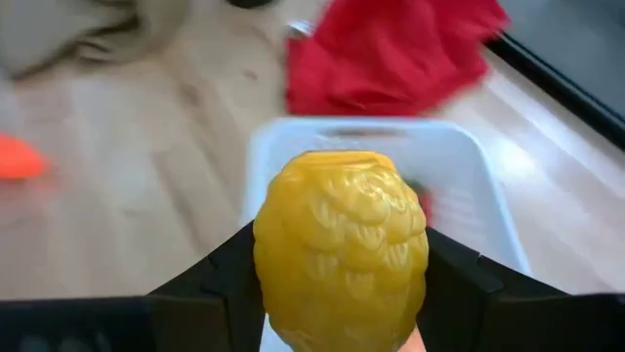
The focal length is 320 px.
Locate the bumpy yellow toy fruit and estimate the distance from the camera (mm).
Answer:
(340, 240), 69 mm

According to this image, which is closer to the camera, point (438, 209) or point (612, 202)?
point (438, 209)

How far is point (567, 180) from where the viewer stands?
11.90 inches

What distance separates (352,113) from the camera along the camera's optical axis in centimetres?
31.0

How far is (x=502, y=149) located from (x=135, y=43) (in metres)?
0.408

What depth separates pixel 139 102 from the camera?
1.046 feet

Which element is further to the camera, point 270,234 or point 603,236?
point 603,236

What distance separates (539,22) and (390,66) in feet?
0.864

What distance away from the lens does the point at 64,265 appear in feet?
0.778

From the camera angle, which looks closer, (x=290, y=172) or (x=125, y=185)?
(x=290, y=172)

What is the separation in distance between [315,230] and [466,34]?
36.1 cm

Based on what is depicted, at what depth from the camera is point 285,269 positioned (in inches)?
2.85

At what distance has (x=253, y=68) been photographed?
0.352 meters

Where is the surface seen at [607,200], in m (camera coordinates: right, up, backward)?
(0.277, -0.023, -0.294)

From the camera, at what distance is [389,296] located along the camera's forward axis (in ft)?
0.231

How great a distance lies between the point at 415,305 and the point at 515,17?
48.9cm

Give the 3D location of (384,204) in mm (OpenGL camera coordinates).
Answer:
(17, -7, -72)

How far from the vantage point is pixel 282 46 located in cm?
37.3
